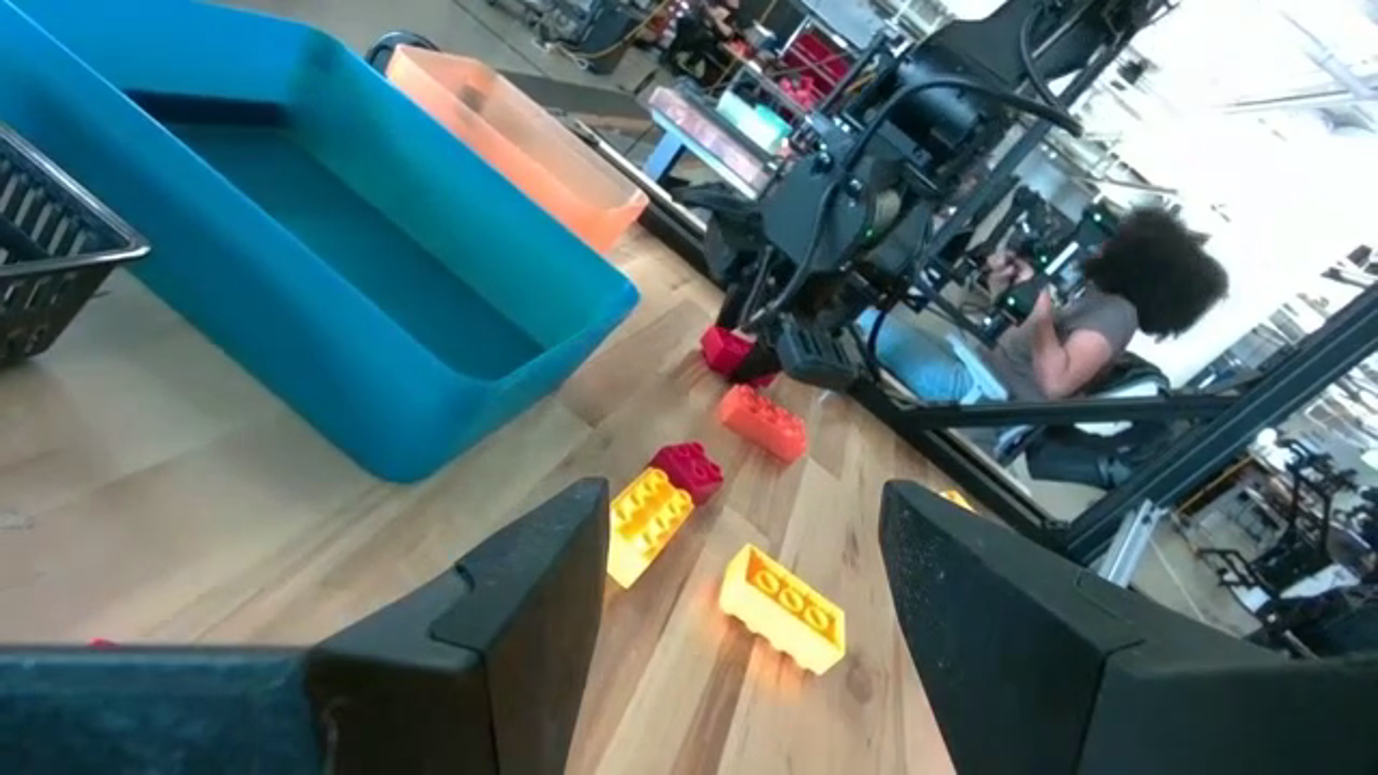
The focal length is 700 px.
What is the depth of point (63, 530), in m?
0.194
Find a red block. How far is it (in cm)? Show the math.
Pixel: (685, 463)
Endpoints: (665, 446), (716, 490)
Size in the image = sqrt((716 - 665)^2 + (490 - 446)^2) = 67 px
Physical size: about 3.7 cm
Depth = focal length * physical size / size in the image = 700 * 3.7 / 67 = 38.7 cm
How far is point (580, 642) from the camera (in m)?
0.089
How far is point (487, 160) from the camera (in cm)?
41.8
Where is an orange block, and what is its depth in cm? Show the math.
Pixel: (758, 420)
Endpoints: (725, 398), (805, 449)
Size in the image = sqrt((805 - 725)^2 + (449 - 398)^2) = 95 px
Physical size: about 7.0 cm
Depth = focal length * physical size / size in the image = 700 * 7.0 / 95 = 51.6 cm
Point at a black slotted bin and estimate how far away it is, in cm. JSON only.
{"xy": [69, 240], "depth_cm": 21.6}
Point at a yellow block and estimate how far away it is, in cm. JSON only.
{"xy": [653, 506], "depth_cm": 33.7}
